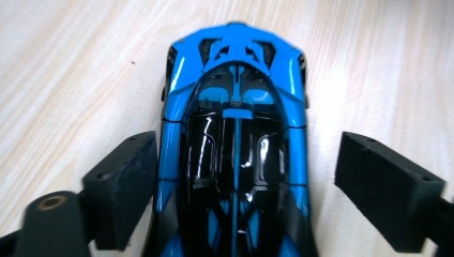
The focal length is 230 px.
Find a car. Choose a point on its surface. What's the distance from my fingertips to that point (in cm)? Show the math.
Where the fingertips would meet: at (248, 141), depth ~ 11.2 cm
Car: at (232, 202), depth ~ 7.2 cm
Ahead = object depth - fingertip depth = 7.2 - 11.2 = -4.0 cm
Right of the fingertips ~ -0.9 cm
Down from the fingertips ~ 1.6 cm
Straight-line distance = sqrt(ahead**2 + right**2 + down**2) = sqrt((-4.0)**2 + (-0.9)**2 + 1.6**2) = 4.4 cm
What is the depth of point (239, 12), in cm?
14.9
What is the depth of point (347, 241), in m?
0.11
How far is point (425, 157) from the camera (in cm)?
12.1
